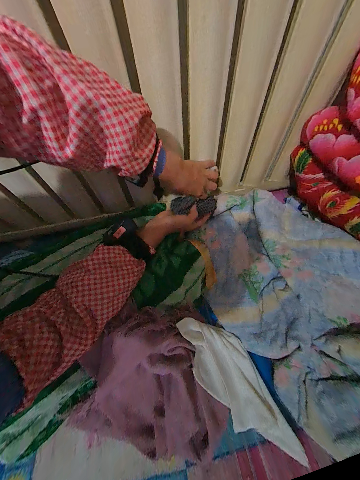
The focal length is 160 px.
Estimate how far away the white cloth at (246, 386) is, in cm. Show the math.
Edges: (179, 321), (308, 467)
Actual size ≈ 35.7 cm
Size in the image = √((308 − 179)² + (467 − 321)²) = 195 px
Distance = focal length × actual size ÷ size in the image = 160 × 35.7 ÷ 195 = 29.3 cm
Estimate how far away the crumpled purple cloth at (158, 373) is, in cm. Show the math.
Edges: (69, 417), (228, 417)
Actual size ≈ 28.6 cm
Size in the image = 228 − 69 = 159 px
Distance = focal length × actual size ÷ size in the image = 160 × 28.6 ÷ 159 = 28.8 cm
